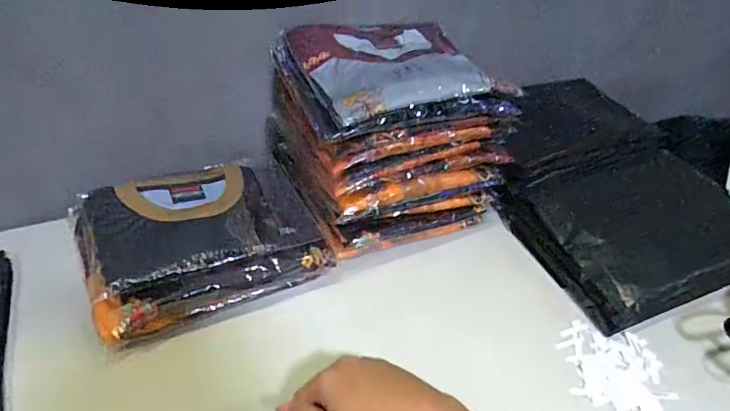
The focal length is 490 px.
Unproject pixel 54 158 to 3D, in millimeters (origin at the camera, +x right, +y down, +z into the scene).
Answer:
(-406, -61, 639)

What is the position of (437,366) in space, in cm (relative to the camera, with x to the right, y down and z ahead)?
(8.8, 19.5, 59.3)

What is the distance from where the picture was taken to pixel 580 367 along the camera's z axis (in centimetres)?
52.7

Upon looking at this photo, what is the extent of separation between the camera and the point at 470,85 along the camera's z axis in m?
0.544

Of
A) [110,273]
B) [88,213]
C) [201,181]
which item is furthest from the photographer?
[201,181]

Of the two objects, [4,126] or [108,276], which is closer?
[108,276]

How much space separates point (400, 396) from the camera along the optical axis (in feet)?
1.315

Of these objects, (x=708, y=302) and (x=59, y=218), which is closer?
(x=708, y=302)

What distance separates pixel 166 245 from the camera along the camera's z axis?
54.0 centimetres

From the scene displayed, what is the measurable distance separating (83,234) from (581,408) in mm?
585

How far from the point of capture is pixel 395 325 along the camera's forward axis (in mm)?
630

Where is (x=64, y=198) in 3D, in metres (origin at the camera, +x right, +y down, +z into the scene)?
(-0.407, -0.009, 0.662)

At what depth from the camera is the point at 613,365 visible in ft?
1.725

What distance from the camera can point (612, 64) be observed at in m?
0.804

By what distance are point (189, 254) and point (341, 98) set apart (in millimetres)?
239

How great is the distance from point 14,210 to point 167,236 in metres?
0.247

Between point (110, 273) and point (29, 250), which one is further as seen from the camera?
point (29, 250)

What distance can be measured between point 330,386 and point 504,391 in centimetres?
23.7

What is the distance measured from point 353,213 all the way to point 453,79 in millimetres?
187

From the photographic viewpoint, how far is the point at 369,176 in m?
0.568

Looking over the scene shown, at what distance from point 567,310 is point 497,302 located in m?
0.080

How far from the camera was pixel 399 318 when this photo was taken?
634 mm

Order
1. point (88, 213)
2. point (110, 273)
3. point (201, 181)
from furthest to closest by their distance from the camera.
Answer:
point (201, 181), point (88, 213), point (110, 273)
